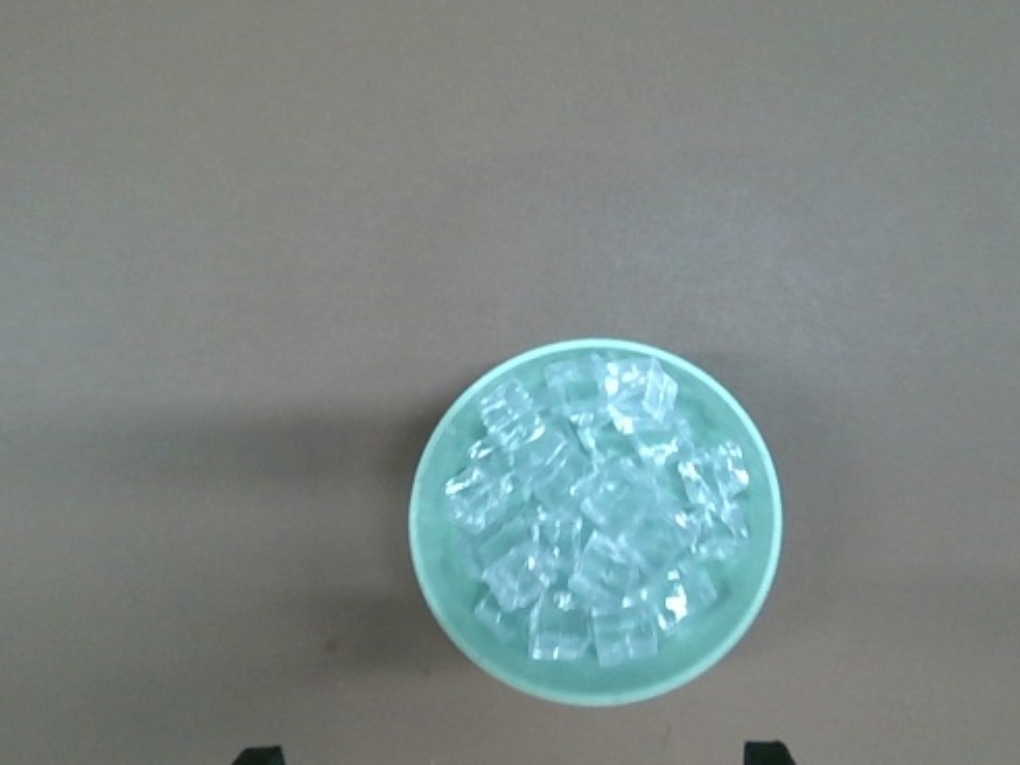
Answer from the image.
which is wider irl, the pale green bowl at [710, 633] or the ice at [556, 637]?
the pale green bowl

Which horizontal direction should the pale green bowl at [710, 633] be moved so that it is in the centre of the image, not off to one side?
left

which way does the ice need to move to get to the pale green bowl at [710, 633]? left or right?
right

